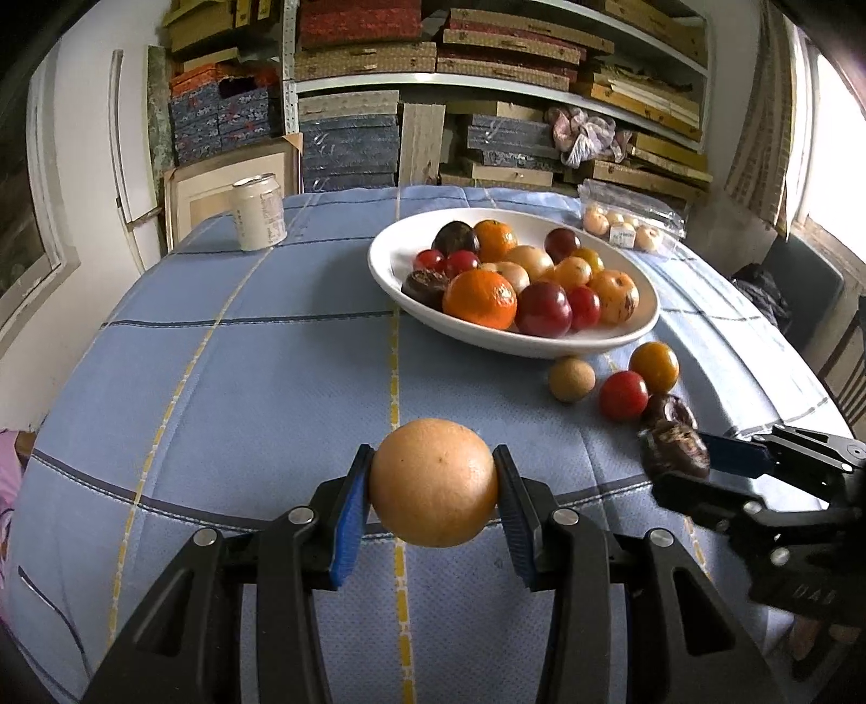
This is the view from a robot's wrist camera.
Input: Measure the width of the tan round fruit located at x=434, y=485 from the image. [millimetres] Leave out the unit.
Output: 41
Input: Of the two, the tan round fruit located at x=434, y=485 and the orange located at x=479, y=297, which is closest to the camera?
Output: tan round fruit
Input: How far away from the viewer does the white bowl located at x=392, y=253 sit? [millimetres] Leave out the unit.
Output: 281
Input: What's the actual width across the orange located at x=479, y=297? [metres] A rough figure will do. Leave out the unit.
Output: 0.04
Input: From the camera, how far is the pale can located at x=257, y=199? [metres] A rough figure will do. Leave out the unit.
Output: 0.30
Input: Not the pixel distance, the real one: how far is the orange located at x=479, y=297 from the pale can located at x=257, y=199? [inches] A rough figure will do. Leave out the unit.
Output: 11
